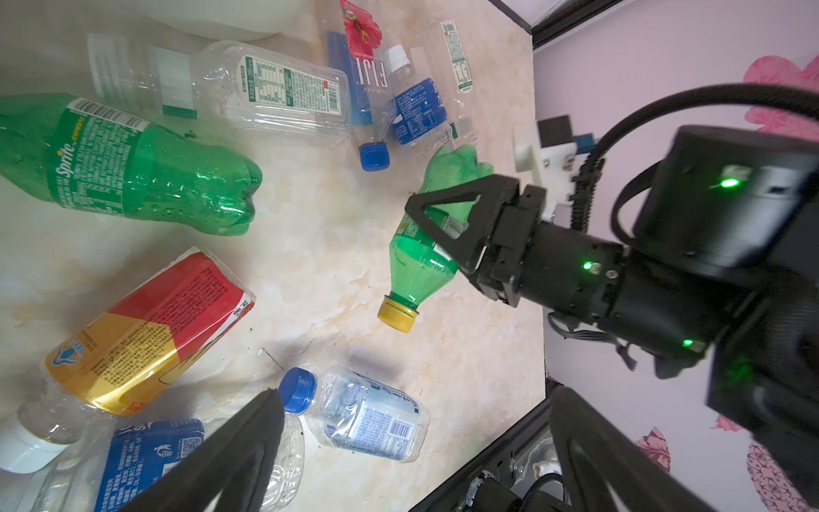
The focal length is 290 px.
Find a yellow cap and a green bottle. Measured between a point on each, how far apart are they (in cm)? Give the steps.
Yellow cap: at (396, 315), depth ≈ 22.1 cm
Green bottle: at (83, 155), depth ≈ 15.4 cm
Gap across the image ≈ 19.1 cm
Depth gap = 22.1 − 15.4 = 6.7 cm
Straight-line distance = √(gap across the image² + depth gap²) = √(19.1² + 6.7²) = 20.2 cm
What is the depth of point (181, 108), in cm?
20.0
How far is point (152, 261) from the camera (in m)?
0.214
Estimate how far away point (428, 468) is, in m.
0.388
